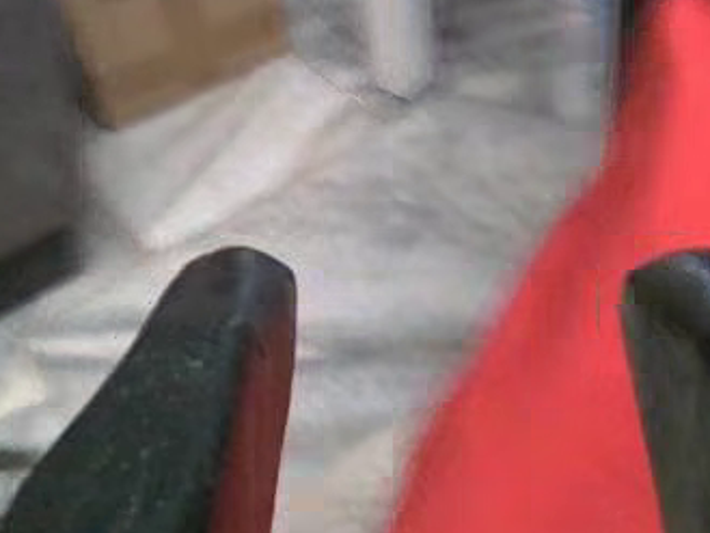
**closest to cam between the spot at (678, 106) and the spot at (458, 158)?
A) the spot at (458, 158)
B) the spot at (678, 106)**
B)

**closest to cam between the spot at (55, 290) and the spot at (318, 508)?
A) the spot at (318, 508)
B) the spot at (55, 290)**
A)

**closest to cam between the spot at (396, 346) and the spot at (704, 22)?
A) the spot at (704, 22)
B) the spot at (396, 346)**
A)

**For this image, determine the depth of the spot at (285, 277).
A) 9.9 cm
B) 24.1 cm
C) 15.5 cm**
A)

